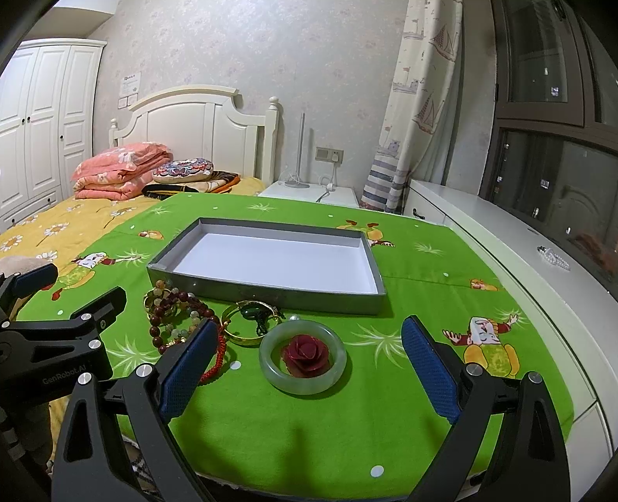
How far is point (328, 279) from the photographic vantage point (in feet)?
1.05

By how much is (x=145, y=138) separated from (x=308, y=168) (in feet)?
4.30

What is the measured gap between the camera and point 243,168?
148.3 centimetres

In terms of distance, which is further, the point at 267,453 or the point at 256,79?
the point at 256,79

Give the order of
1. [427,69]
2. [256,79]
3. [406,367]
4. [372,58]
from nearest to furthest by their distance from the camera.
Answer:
[406,367] < [427,69] < [372,58] < [256,79]

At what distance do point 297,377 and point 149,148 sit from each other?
1679 millimetres

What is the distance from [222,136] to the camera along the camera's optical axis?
1.39m

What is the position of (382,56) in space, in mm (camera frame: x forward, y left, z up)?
(1073, -452, 1211)

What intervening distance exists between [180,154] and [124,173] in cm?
49.8

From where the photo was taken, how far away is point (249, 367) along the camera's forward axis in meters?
0.19

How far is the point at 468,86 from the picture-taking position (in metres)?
0.72

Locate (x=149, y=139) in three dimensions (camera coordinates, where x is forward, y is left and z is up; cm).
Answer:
(140.2, 122.9, 86.2)

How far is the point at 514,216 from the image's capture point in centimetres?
69.5

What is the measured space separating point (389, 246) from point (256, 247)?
9.44 inches

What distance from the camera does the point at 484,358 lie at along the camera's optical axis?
0.20 m

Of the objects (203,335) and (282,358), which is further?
(282,358)

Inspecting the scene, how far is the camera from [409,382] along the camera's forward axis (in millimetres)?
184

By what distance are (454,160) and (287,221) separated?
0.91 metres

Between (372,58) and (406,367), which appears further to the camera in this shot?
(372,58)

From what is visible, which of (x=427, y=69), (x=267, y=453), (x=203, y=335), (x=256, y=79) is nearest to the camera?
(x=203, y=335)

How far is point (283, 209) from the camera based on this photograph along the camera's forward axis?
1.806 ft

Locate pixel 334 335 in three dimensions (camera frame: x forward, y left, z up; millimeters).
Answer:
(212, -24, -78)

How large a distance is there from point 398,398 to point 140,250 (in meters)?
0.42
